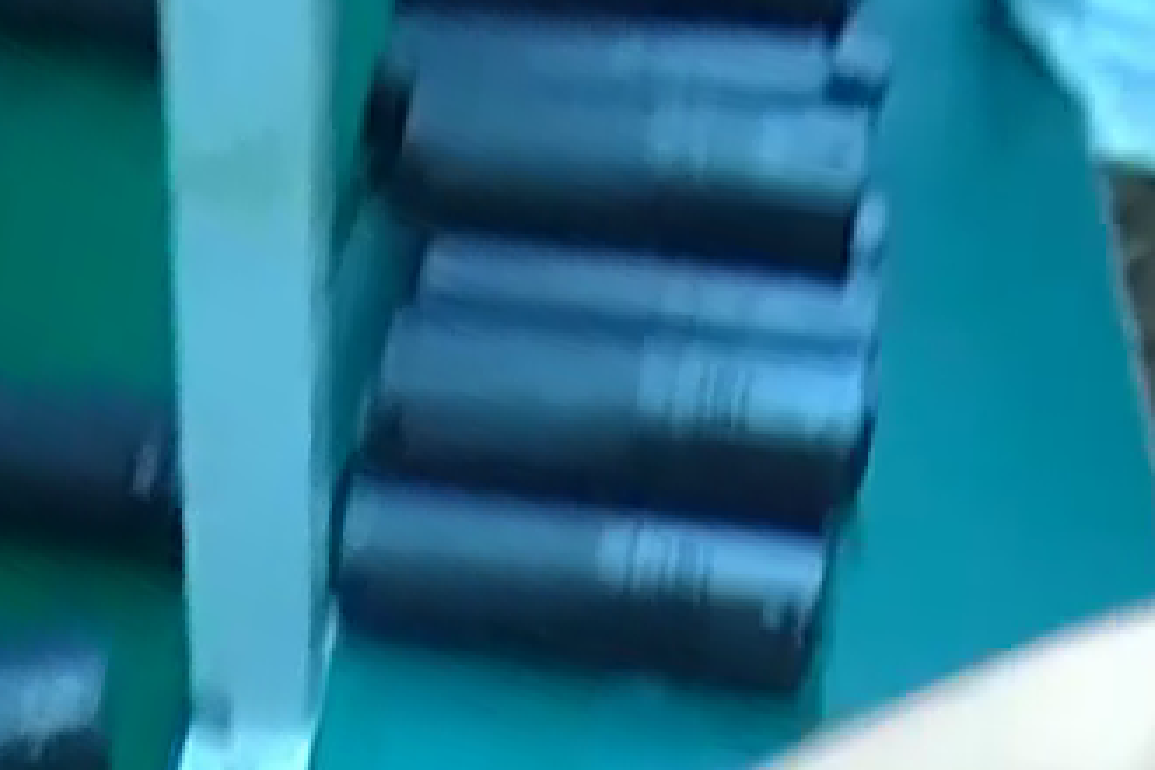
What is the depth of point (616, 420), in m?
0.718
